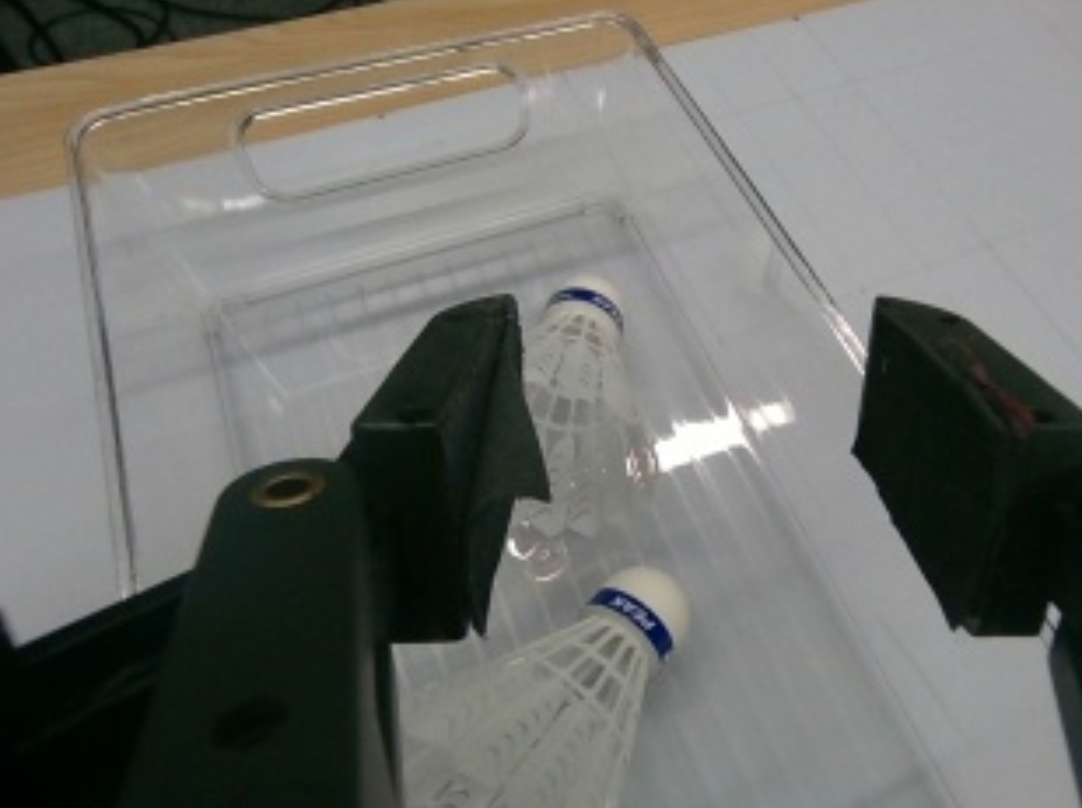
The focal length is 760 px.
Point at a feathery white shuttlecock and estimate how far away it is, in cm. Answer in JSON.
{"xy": [597, 438], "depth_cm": 22.8}
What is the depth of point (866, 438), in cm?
11.2
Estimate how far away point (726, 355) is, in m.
0.262
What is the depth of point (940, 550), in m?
0.092
